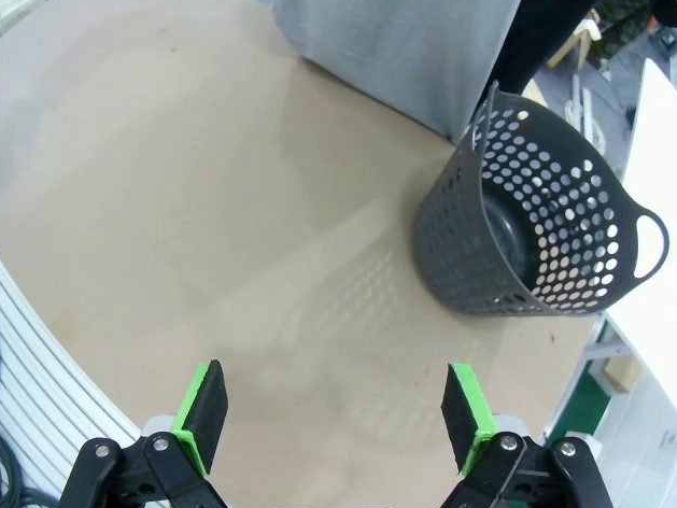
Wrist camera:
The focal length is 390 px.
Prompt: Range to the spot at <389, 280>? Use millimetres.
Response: About 498 millimetres.

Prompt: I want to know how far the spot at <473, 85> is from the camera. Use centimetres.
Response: Approximately 47.0 centimetres.

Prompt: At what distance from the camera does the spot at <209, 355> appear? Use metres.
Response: Somewhere near 0.423 metres.

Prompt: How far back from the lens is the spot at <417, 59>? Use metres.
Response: It's 0.476 metres away.

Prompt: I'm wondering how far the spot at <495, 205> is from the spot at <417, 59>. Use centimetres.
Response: My estimate is 24.2 centimetres.

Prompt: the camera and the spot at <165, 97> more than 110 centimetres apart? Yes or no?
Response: no

